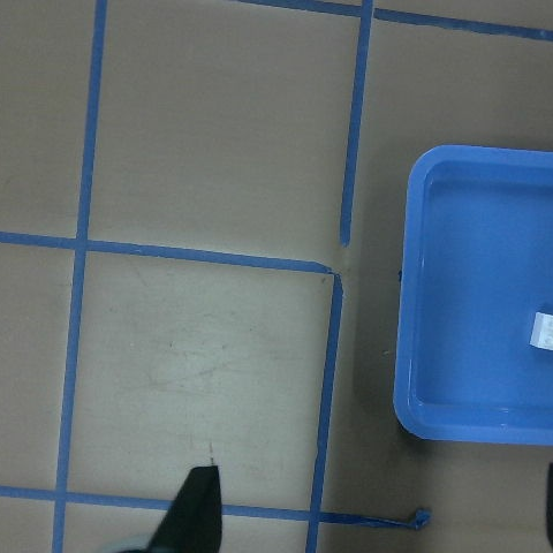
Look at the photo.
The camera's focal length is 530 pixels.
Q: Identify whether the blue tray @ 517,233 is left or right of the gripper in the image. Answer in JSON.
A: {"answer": "right"}
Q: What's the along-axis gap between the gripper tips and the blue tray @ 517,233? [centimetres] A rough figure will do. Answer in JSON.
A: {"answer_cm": 36}
